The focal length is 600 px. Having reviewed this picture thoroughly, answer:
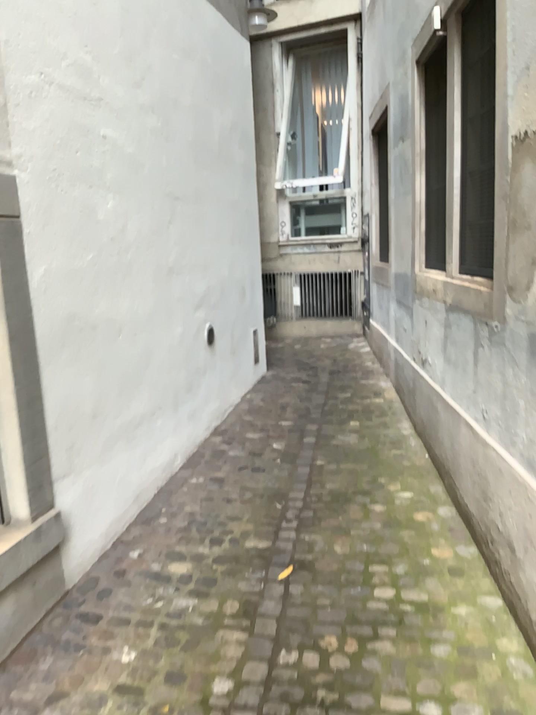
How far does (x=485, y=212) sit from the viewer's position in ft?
8.73

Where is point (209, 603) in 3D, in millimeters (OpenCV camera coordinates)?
(-231, 1017, 2418)

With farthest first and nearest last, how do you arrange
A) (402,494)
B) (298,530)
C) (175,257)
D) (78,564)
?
(175,257) → (402,494) → (298,530) → (78,564)

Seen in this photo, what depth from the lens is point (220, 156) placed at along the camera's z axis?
180 inches

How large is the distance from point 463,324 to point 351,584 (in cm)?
126

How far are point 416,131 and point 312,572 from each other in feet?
8.90

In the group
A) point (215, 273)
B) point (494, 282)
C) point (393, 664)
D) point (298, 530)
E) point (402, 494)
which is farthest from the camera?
point (215, 273)

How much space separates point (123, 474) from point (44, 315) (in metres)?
1.01

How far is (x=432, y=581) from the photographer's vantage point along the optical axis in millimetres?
2477

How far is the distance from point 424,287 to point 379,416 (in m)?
1.21

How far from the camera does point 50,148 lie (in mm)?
2445

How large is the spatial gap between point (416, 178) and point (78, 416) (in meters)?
2.60

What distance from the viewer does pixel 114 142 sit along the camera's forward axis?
9.69 ft

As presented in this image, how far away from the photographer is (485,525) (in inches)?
96.8

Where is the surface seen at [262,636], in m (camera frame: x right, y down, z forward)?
(-0.02, 1.06, 2.22)

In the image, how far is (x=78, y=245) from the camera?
2.64 meters

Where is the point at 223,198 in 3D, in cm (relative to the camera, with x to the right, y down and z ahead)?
(-33, -116, 464)

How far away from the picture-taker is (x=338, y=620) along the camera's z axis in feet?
7.48

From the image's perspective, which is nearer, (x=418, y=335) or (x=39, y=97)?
(x=39, y=97)

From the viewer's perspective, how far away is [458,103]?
291cm

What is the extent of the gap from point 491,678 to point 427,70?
3.19 meters

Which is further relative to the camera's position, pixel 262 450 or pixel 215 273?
pixel 215 273
